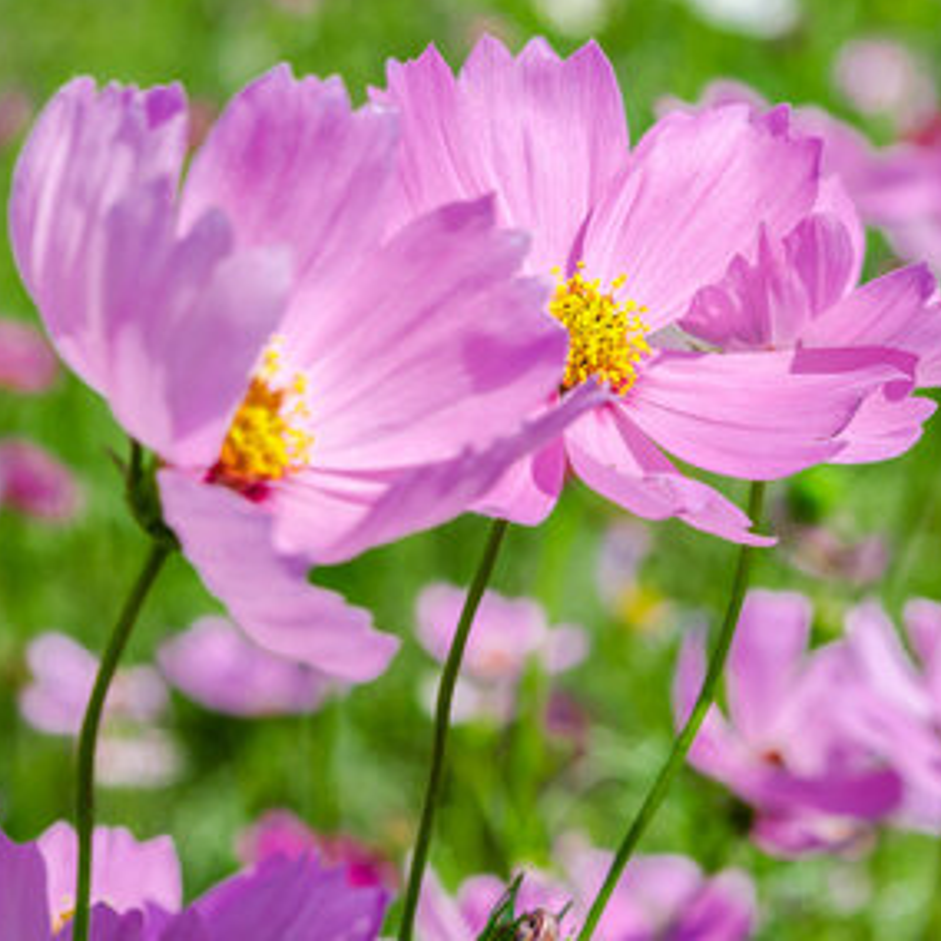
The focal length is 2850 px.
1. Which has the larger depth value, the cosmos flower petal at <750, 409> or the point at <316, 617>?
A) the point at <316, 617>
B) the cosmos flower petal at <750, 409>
B) the cosmos flower petal at <750, 409>
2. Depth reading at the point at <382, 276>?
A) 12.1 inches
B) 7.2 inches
A) 12.1 inches
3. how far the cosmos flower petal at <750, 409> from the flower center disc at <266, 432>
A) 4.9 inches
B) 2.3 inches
B) 2.3 inches
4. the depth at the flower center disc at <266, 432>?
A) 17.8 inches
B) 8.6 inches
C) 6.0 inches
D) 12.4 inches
D) 12.4 inches
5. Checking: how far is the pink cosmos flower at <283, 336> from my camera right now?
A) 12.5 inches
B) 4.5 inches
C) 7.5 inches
A) 12.5 inches
